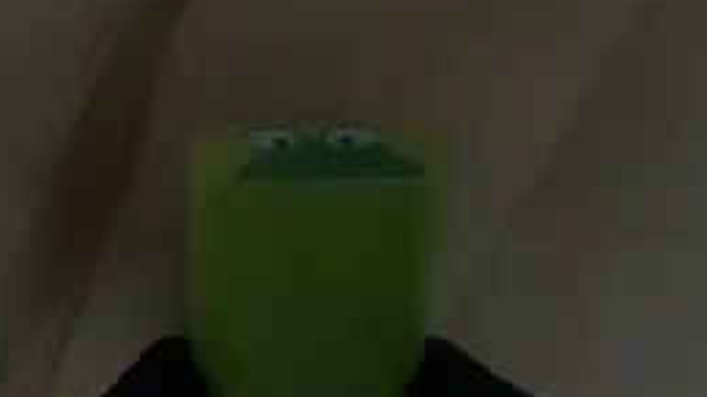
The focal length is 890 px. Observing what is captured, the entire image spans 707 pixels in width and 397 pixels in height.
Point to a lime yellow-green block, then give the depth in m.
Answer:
[308,275], 0.090 m

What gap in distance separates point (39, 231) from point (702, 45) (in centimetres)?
8.0

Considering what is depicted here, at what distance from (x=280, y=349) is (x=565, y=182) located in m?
0.042

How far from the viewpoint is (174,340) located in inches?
4.02

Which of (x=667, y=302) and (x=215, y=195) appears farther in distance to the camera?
(x=667, y=302)

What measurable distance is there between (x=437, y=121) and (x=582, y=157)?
0.060ft

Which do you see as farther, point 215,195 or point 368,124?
point 368,124

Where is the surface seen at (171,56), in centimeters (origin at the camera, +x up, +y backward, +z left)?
(1.6, -10.0, 2.1)

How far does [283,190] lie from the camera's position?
0.087 meters

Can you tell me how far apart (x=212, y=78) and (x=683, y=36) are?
53 mm

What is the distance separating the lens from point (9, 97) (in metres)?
0.099

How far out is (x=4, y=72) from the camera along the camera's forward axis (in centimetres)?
9.8

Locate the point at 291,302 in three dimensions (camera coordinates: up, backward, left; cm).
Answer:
(-1.1, -9.0, 0.6)

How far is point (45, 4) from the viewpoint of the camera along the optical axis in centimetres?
9.5

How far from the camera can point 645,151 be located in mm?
112

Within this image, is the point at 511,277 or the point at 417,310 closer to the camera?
the point at 417,310

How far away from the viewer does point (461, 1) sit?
4.02 inches

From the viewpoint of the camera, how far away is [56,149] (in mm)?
102
